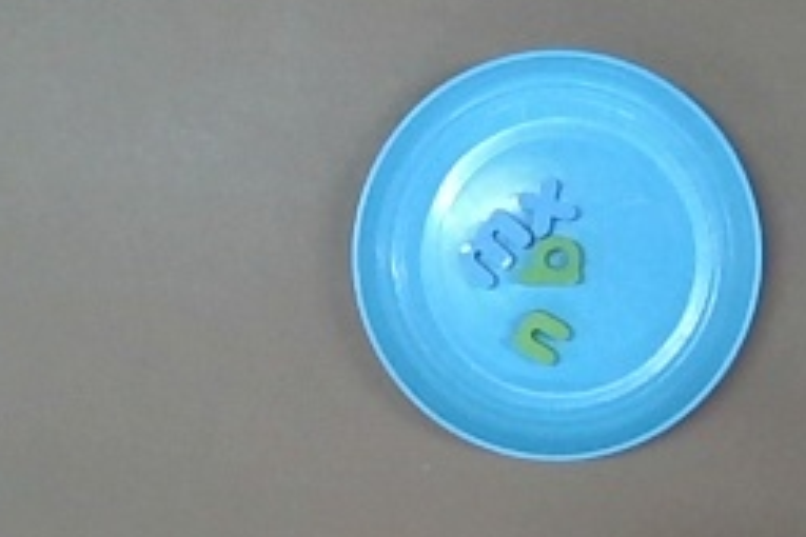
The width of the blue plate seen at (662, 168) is 20.0 cm.
